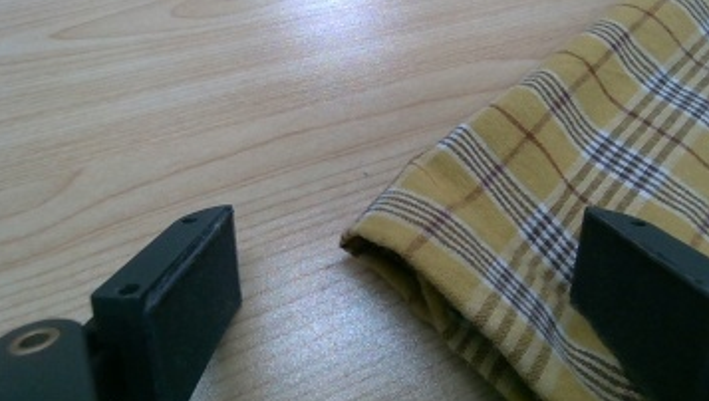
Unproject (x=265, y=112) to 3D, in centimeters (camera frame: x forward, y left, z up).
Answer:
(13.1, 2.7, 2.7)

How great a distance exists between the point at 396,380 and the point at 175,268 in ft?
0.172

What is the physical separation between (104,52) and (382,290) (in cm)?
12.1

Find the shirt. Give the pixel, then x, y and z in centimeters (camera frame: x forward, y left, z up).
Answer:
(582, 165), at (10.4, -5.7, 0.9)

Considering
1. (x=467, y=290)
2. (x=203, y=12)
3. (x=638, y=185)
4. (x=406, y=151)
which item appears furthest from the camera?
(x=203, y=12)

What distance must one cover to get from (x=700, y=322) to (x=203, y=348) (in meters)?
0.078

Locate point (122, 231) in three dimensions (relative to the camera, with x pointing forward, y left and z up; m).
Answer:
(0.112, 0.059, -0.008)

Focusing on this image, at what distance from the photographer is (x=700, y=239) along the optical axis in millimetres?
95

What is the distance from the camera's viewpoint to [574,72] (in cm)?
11.8

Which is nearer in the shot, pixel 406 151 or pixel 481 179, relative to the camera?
pixel 481 179

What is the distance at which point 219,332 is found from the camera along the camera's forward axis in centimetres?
8.3

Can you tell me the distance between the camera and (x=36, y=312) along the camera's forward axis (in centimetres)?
10.1

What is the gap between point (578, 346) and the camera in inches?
3.19

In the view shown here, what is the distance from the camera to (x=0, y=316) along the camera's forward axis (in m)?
0.101

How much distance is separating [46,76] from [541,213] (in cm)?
15.3

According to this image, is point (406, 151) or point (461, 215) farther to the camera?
point (406, 151)

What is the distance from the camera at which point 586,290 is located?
0.084 m

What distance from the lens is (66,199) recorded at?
4.59 inches
